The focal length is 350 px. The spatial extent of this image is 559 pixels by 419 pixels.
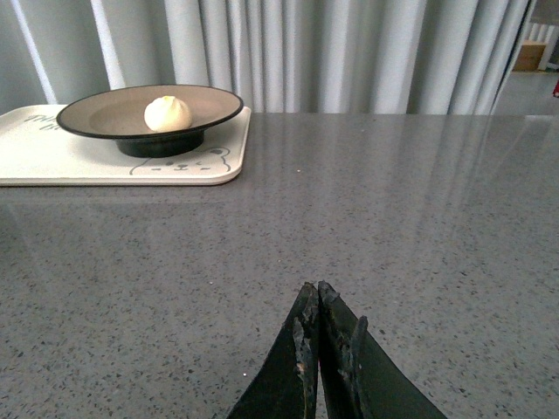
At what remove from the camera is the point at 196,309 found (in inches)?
8.94

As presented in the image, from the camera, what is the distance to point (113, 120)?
461 millimetres

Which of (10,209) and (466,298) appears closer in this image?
(466,298)

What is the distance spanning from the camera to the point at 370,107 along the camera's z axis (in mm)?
630

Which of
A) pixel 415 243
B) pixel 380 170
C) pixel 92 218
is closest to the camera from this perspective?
pixel 415 243

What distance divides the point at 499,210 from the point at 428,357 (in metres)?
0.209

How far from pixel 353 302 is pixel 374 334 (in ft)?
0.091

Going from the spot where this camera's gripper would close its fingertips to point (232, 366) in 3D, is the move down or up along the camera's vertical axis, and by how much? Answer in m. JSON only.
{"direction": "down", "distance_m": 0.062}

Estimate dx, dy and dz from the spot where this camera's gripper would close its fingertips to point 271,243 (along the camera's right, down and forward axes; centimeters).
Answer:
(-1.5, 0.3, 19.0)

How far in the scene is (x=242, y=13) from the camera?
51.6 cm

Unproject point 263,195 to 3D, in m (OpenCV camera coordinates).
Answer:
(-0.017, -0.019, 0.361)

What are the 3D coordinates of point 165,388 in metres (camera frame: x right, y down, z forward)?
(-0.060, 0.092, 0.181)

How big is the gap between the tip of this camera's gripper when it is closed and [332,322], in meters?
0.021

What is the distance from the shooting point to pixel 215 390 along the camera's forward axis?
0.180 metres

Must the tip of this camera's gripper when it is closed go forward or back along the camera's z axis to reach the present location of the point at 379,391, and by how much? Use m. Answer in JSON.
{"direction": "back", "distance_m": 0.039}

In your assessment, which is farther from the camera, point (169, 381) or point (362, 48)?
point (362, 48)

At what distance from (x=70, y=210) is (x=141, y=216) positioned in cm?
7.4

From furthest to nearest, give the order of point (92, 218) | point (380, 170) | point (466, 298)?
point (380, 170) → point (92, 218) → point (466, 298)

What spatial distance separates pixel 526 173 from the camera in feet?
1.357

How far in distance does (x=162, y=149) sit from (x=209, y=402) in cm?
32.2

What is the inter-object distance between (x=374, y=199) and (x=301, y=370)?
30.8 centimetres

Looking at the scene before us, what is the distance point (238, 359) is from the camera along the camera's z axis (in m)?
0.196

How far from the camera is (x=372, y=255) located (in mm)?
277

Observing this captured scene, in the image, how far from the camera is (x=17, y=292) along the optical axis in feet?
0.787

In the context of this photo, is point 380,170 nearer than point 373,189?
No

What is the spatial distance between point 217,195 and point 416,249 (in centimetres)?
19.7

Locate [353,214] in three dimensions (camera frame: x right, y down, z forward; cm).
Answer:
(7.0, 0.1, 33.1)
